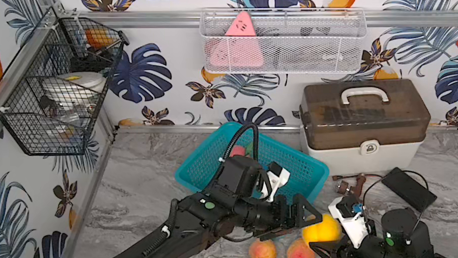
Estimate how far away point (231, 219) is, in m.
0.620
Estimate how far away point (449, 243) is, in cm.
97.9
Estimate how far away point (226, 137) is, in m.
1.118
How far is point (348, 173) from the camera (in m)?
1.105
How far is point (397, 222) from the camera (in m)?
0.603
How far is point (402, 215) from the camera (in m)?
0.615
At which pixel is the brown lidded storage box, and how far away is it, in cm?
(349, 125), 95.0 cm
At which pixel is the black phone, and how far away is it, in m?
(420, 198), 1.060 m
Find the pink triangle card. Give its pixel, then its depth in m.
(235, 55), 0.904 m
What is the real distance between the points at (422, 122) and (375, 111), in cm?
12.7
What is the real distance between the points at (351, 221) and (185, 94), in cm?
73.6
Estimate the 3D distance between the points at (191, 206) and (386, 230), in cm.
31.5
